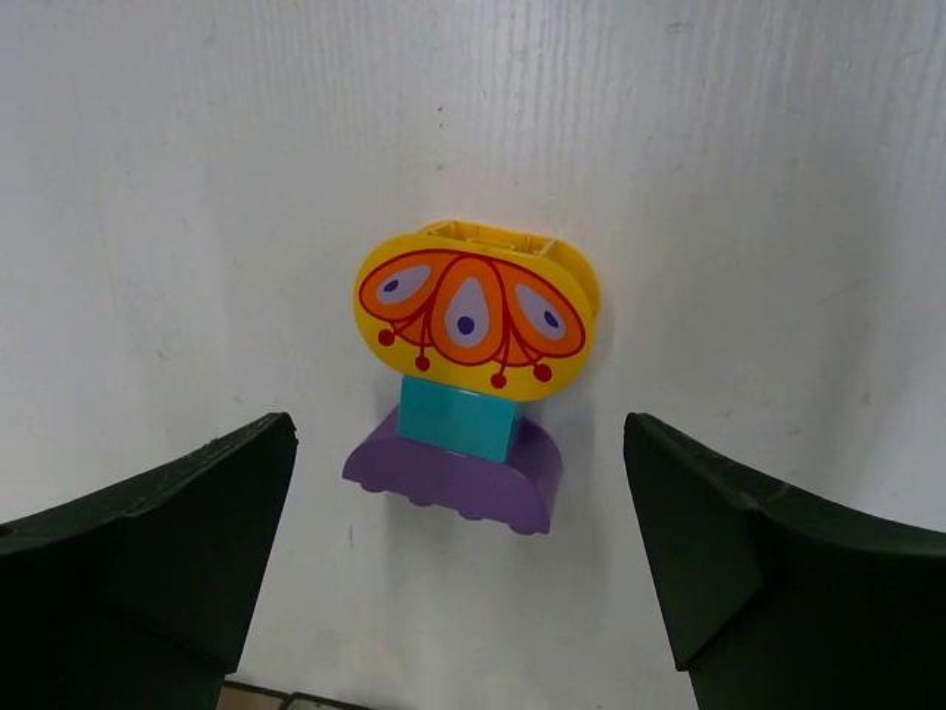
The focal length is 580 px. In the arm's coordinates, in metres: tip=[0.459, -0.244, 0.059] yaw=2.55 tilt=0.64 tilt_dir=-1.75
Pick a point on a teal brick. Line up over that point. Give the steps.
Teal brick: at (441, 414)
Spot straight below the gripper: (463, 415)
Offset right in the image ≈ -0.006 m
Offset up in the image ≈ 0.000 m
Image right, in the arm's axes = (cos(yaw), sin(yaw)) = (cos(2.55), sin(2.55)) = (-0.830, 0.558)
Image up, in the arm's axes = (-sin(yaw), cos(yaw)) = (-0.558, -0.830)
Move = offset right × image right + offset up × image up = -0.006 × (-0.830, 0.558) + 0.000 × (-0.558, -0.830) = (0.005, -0.003) m
Target = tip + move = (0.459, -0.244) + (0.005, -0.003) = (0.464, -0.247) m
Distance to move = √(0.005² + (-0.003)²) = 0.006 m
Already lined up (within 0.02 m)? 0.006 < 0.02, so yes
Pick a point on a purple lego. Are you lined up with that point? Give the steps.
Purple lego: at (513, 491)
Spot straight below the gripper: (463, 415)
Offset right in the image ≈ 0.014 m
Offset up in the image ≈ -0.022 m
Image right, in the arm's axes = (cos(yaw), sin(yaw)) = (cos(2.55), sin(2.55)) = (-0.830, 0.558)
Image up, in the arm's axes = (-sin(yaw), cos(yaw)) = (-0.558, -0.830)
Move = offset right × image right + offset up × image up = 0.014 × (-0.830, 0.558) + (-0.022) × (-0.558, -0.830) = (0.001, 0.026) m
Target = tip + move = (0.459, -0.244) + (0.001, 0.026) = (0.460, -0.218) m
Distance to move = √(0.001² + 0.026²) = 0.026 m
Lined up (within 0.02 m)? 0.026 ≥ 0.02, so no
